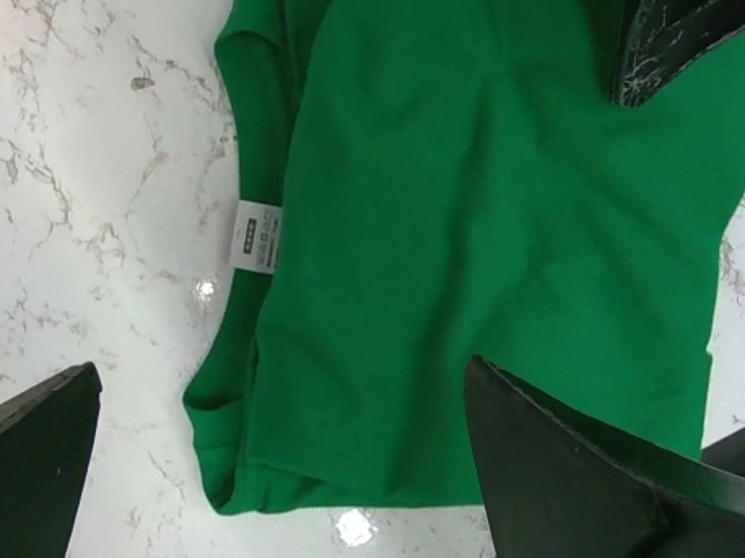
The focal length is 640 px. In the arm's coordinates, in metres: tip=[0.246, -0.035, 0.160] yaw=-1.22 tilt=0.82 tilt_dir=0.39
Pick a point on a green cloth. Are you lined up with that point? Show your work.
Green cloth: pixel (415, 57)
Spot straight below the gripper: (297, 324)
Error right in the image ≈ 0.048 m
Error up in the image ≈ 0.108 m
Image right, in the arm's axes = (cos(yaw), sin(yaw)) = (cos(-1.22), sin(-1.22)) = (0.344, -0.939)
Image up, in the arm's axes = (-sin(yaw), cos(yaw)) = (0.939, 0.344)
Move = error right * image right + error up * image up = 0.048 * (0.344, -0.939) + 0.108 * (0.939, 0.344) = (0.118, -0.008) m
Goal = tip + move = (0.246, -0.035) + (0.118, -0.008) = (0.364, -0.043) m
Distance to move = sqrt(0.118^2 + (-0.008)^2) = 0.118 m
Lined up (within 0.02 m)? 0.118 >= 0.02, so no
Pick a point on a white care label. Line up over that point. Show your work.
White care label: pixel (256, 228)
Spot straight below the gripper: (297, 324)
Error right in the image ≈ -0.020 m
Error up in the image ≈ 0.041 m
Image right, in the arm's axes = (cos(yaw), sin(yaw)) = (cos(-1.22), sin(-1.22)) = (0.344, -0.939)
Image up, in the arm's axes = (-sin(yaw), cos(yaw)) = (0.939, 0.344)
Move = error right * image right + error up * image up = -0.020 * (0.344, -0.939) + 0.041 * (0.939, 0.344) = (0.032, 0.033) m
Goal = tip + move = (0.246, -0.035) + (0.032, 0.033) = (0.278, -0.002) m
Distance to move = sqrt(0.032^2 + 0.033^2) = 0.046 m
Lined up before moving (within 0.02 m)? 0.046 >= 0.02, so no
